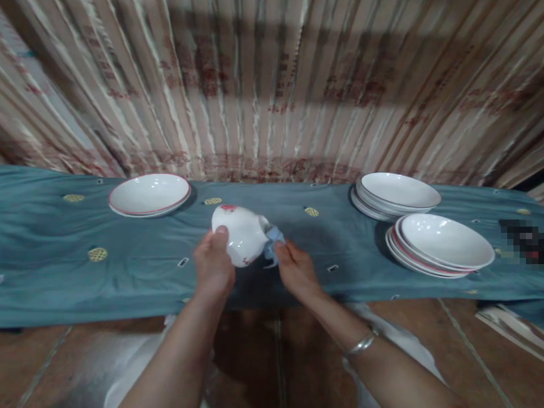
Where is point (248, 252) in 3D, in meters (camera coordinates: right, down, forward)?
(-0.037, 0.100, 0.355)

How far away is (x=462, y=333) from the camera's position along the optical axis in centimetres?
74.7

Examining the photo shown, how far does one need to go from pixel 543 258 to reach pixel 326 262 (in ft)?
1.879

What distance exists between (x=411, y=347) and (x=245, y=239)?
0.304m

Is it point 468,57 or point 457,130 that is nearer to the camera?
point 468,57

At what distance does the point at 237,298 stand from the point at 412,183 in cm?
68.3

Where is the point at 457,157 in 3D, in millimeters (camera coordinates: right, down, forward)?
(898, -298, 1038)

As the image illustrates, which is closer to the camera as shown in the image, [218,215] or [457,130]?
[218,215]

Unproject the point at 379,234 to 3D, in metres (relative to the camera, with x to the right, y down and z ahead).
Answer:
(0.250, 0.092, 0.507)

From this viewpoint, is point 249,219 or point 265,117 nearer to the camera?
point 249,219

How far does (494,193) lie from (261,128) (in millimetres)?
894

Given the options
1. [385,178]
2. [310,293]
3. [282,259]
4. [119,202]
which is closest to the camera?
[310,293]

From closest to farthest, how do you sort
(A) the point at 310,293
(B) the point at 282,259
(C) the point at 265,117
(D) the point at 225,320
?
1. (A) the point at 310,293
2. (B) the point at 282,259
3. (D) the point at 225,320
4. (C) the point at 265,117

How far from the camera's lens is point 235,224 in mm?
349

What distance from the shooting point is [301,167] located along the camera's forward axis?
3.685 ft

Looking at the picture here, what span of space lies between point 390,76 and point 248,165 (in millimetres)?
737

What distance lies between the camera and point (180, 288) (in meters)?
0.383

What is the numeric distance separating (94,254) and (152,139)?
804 mm

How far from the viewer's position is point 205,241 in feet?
1.056

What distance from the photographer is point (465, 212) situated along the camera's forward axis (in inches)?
24.30

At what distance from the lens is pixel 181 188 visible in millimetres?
519

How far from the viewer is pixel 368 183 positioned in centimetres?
51.9

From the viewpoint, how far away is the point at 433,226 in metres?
0.410
